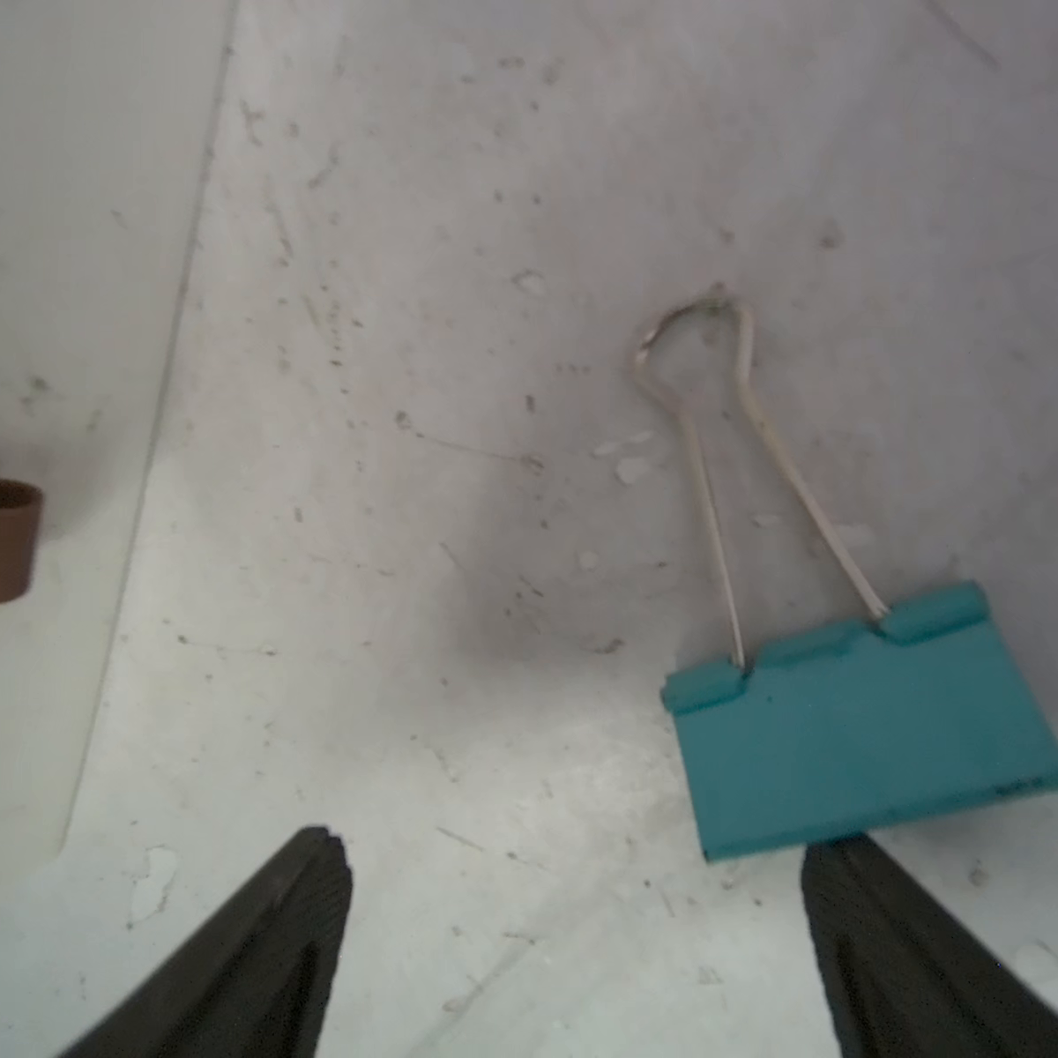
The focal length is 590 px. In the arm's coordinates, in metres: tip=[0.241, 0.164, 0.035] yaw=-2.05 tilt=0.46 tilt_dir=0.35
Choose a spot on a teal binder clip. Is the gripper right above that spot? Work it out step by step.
Teal binder clip: at (882, 721)
Where the gripper would land: (617, 769)
Offset right in the picture ≈ 0.044 m
Offset up in the picture ≈ 0.024 m
Picture right, in the arm's axes = (cos(yaw), sin(yaw)) = (cos(-2.05), sin(-2.05)) = (-0.461, -0.887)
Picture up, in the arm's axes = (-sin(yaw), cos(yaw)) = (0.887, -0.461)
Move = offset right * picture right + offset up * picture up = 0.044 * (-0.461, -0.887) + 0.024 * (0.887, -0.461) = (0.001, -0.050) m
Goal = tip + move = (0.241, 0.164) + (0.001, -0.050) = (0.242, 0.114) m
Distance to move = sqrt(0.001^2 + (-0.050)^2) = 0.050 m
Lined up (within 0.02 m)? 0.050 >= 0.02, so no
